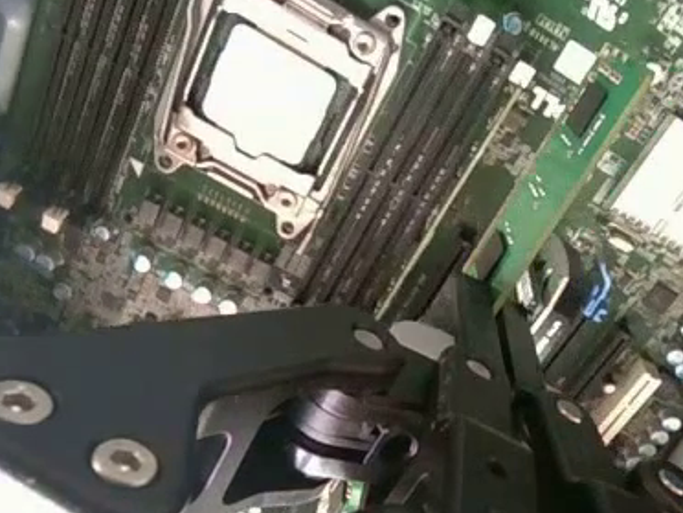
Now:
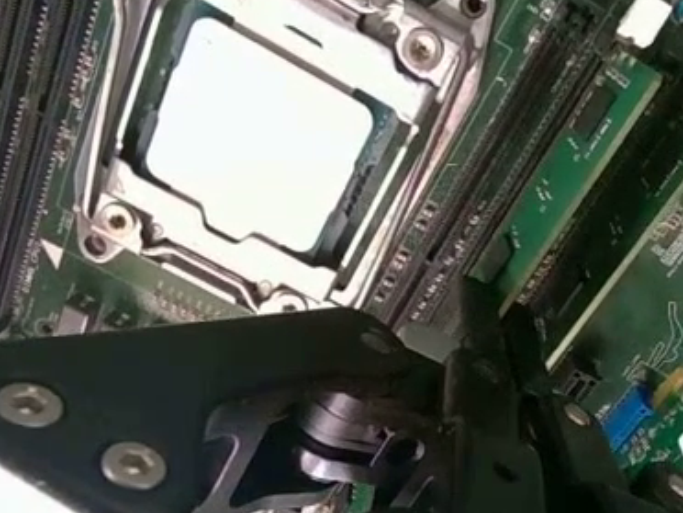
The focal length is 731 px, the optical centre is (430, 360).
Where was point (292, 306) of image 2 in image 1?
[288, 200]
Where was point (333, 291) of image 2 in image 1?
[312, 191]
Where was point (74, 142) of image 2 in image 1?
[156, 96]
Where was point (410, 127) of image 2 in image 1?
[358, 90]
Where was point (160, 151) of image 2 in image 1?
[210, 103]
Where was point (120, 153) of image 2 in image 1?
[185, 103]
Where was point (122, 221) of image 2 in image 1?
[184, 145]
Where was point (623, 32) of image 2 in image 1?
[469, 37]
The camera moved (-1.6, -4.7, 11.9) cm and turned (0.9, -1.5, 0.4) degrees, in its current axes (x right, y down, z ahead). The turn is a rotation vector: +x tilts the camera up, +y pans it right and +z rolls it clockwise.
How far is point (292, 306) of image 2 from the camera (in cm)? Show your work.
Same point in image 1: (288, 200)
Lens distortion: small
Without the rotation = (288, 200) rotated by (-0.9, 1.5, -0.4) degrees = (307, 214)
Disparity in y = 214 - 306 = -92 px
Pixels from centre = 214 - 360 = -146 px
Depth = (focal length * move down - pixels from centre * move ahead) / disparity = (731 * (-4.7) - (-146) * 11.9) / (-92) = (-3435.7 - (-1737.4)) / (-92) = -1698.3 / (-92) = 18.5 cm
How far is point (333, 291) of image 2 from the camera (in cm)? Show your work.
Same point in image 1: (312, 191)
Lens distortion: small
Without the rotation = (312, 191) rotated by (-0.9, 1.5, -0.4) degrees = (331, 204)
Disparity in y = 204 - 291 = -87 px
Pixels from centre = 204 - 360 = -156 px
Depth = (focal length * move down - pixels from centre * move ahead) / disparity = (731 * (-4.7) - (-156) * 11.9) / (-87) = (-3435.7 - (-1856.4)) / (-87) = -1579.3 / (-87) = 18.2 cm
